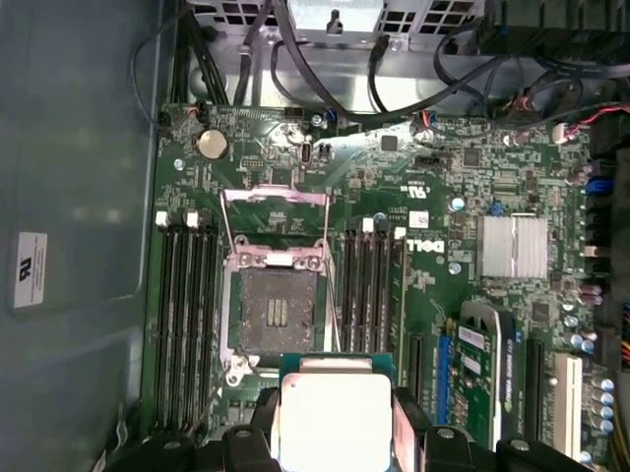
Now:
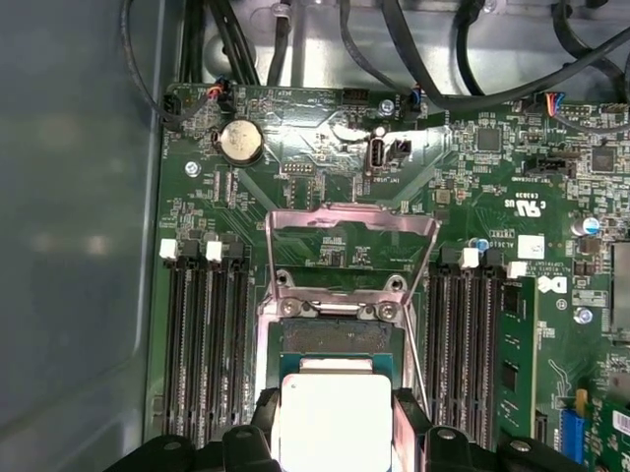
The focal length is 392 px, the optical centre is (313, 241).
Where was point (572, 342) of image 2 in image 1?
[447, 287]
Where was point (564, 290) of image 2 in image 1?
[442, 250]
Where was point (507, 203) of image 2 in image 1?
[402, 188]
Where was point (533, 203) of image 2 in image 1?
[420, 188]
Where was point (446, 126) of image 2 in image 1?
[358, 133]
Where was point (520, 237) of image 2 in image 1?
[411, 212]
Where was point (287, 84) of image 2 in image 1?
[249, 103]
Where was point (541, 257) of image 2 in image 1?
[426, 226]
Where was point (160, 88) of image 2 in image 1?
[157, 107]
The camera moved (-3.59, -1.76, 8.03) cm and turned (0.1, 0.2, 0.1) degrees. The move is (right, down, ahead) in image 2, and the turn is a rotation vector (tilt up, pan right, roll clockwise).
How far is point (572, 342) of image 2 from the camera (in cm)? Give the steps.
Match in image 1: (447, 287)
Lens distortion: small
Without the rotation = (447, 287) rotated by (-0.1, -0.2, -0.1) degrees = (446, 287)
Disparity in x = 446 − 572 = -126 px
Pixels from centre = 446 − 313 = 133 px
Depth = (focal length × move right − pixels from centre × move ahead) / disparity = (392 × (-3.59) − 133 × 8.03) / (-126) = (-1407.28 − 1067.99) / (-126) = -2475.27 / (-126) = 19.6 cm
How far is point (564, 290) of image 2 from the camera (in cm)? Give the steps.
Match in image 1: (442, 250)
Lens distortion: small
Without the rotation = (442, 250) rotated by (-0.1, -0.2, -0.1) degrees = (441, 250)
Disparity in x = 441 − 564 = -123 px
Pixels from centre = 441 − 313 = 128 px
Depth = (focal length × move right − pixels from centre × move ahead) / disparity = (392 × (-3.59) − 128 × 8.03) / (-123) = (-1407.28 − 1027.84) / (-123) = -2435.12 / (-123) = 19.8 cm
